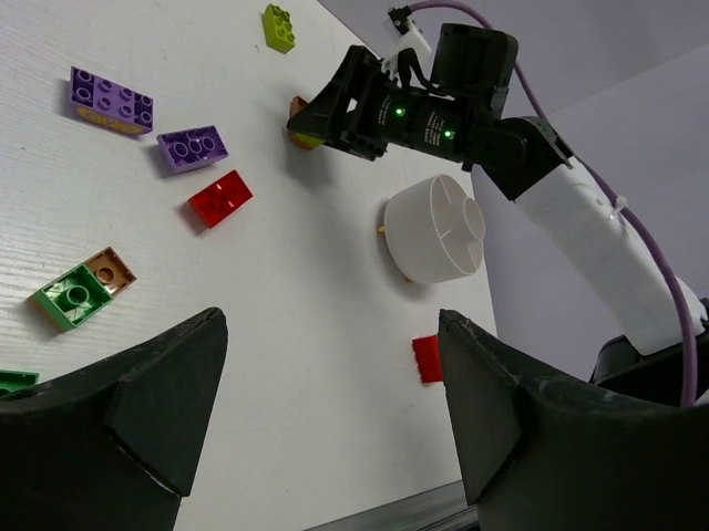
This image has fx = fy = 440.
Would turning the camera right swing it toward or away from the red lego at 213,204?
Away from

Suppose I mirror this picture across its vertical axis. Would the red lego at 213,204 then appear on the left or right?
Right

